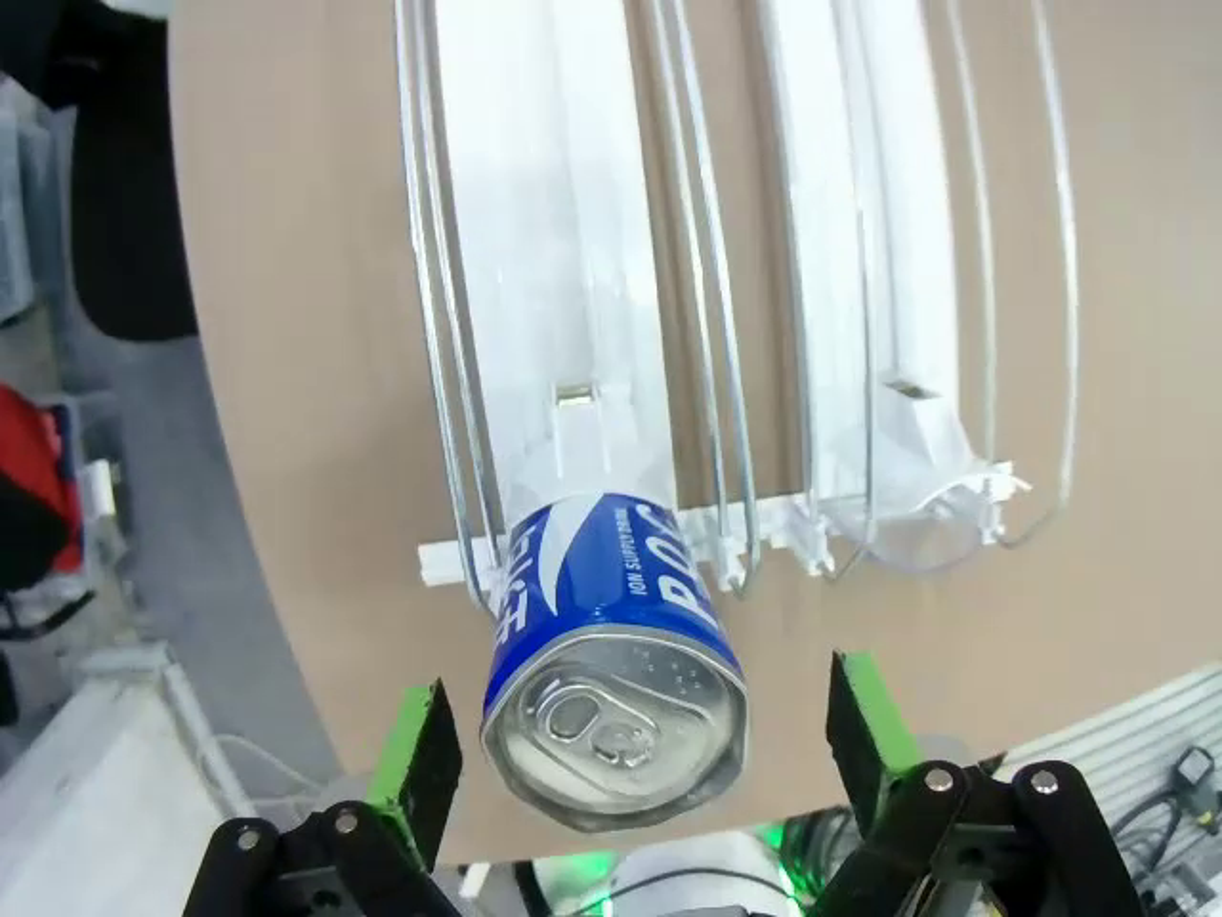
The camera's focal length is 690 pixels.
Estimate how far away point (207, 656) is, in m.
1.255
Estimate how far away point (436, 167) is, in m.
0.213
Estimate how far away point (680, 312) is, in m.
0.235
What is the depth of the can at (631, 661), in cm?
13.0
